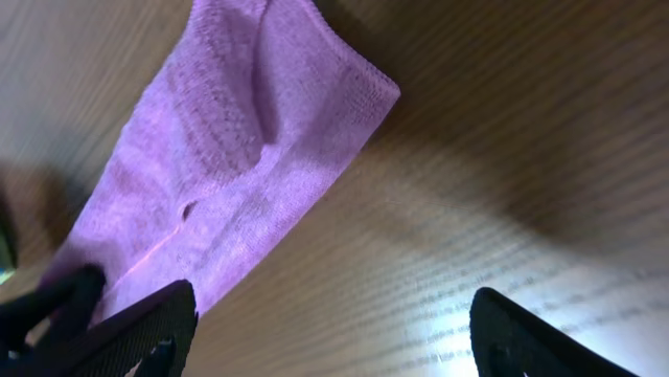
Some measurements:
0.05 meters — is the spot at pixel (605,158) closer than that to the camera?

No.

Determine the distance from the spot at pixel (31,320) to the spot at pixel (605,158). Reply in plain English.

Somewhere around 0.333 meters.

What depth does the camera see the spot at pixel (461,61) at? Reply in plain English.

I'd estimate 0.124 meters.

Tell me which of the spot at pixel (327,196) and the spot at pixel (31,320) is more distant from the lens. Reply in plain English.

The farther one is the spot at pixel (31,320).

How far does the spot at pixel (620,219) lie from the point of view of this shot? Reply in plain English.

It's roughly 0.107 meters from the lens.

